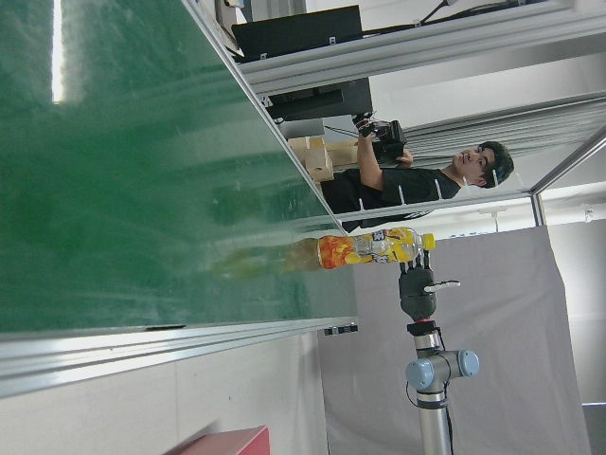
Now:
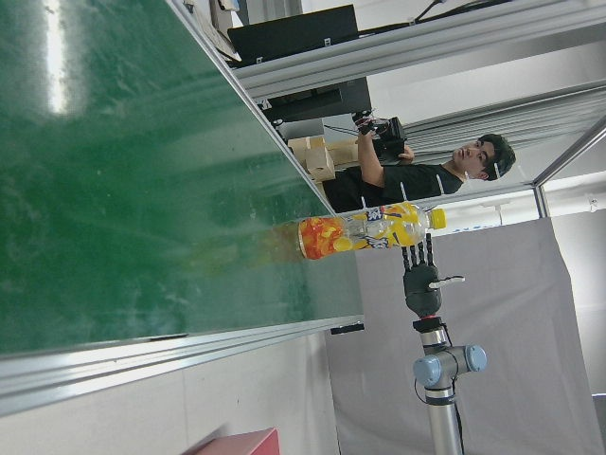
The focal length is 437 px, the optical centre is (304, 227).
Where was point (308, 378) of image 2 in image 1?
[300, 378]
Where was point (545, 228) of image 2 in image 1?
[541, 237]
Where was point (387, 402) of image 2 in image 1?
[378, 404]
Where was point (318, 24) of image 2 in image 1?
[322, 23]
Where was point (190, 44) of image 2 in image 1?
[196, 34]
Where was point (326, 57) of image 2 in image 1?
[328, 56]
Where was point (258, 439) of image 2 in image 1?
[248, 437]
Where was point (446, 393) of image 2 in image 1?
[438, 397]
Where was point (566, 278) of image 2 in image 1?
[560, 287]
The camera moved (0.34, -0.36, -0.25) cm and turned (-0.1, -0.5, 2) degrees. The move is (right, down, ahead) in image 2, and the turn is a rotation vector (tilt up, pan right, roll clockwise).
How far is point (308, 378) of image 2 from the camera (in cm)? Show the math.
Match in image 1: (300, 378)
Lens distortion: small
With the camera's turn undone = (300, 378) rotated by (0.1, 0.5, -2) degrees = (309, 377)
Shift in x = 309 − 308 = 1 px, too small to triangulate
Depth ≈ 139.9 cm
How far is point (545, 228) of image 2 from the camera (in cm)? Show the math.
Match in image 1: (541, 237)
Lens distortion: small
With the camera's turn undone = (541, 237) rotated by (0.1, 0.5, -2) degrees = (546, 228)
Shift in x = 546 − 545 = 1 px, too small to triangulate
Depth ≈ 163.4 cm
